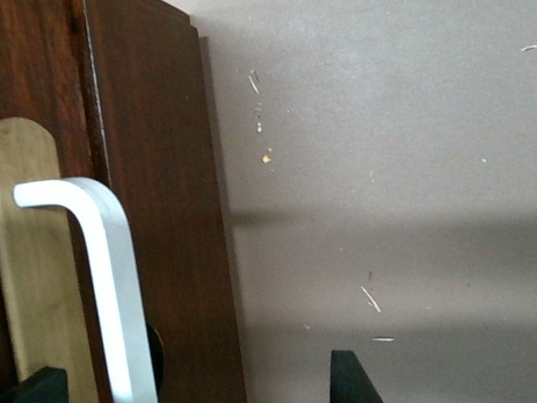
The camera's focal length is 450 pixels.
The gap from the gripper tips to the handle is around 0.07 m.
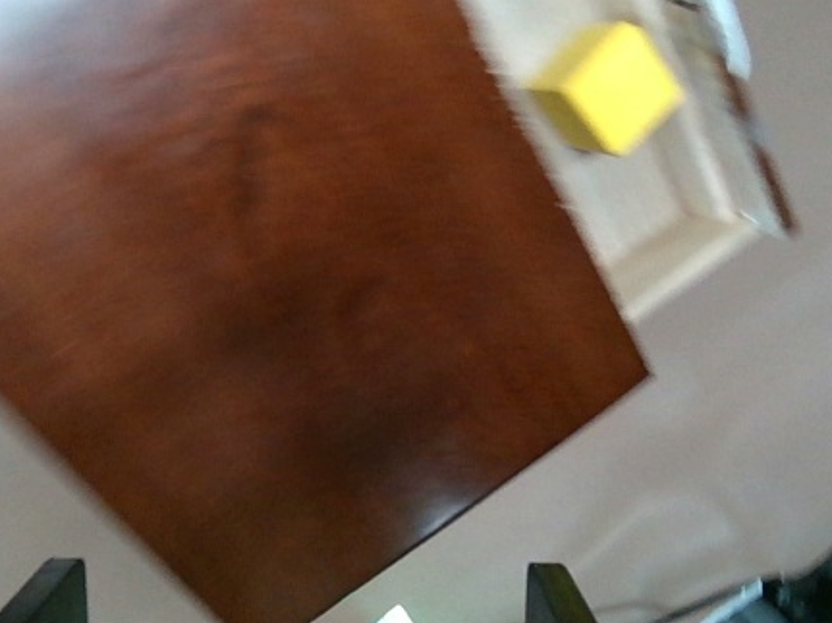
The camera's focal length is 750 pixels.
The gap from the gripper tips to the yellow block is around 0.32 m.
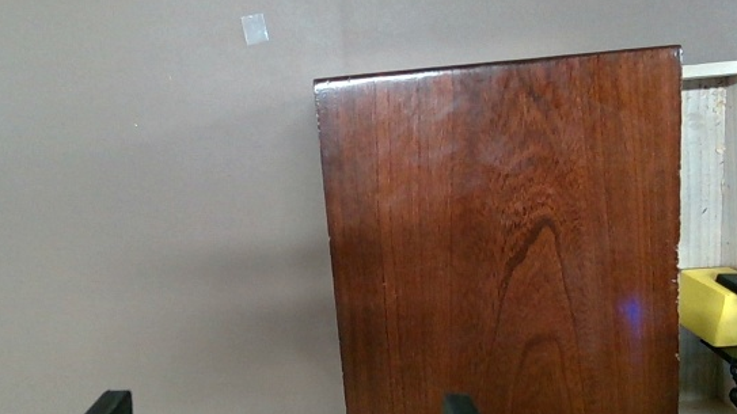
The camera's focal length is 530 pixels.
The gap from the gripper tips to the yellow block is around 0.43 m.
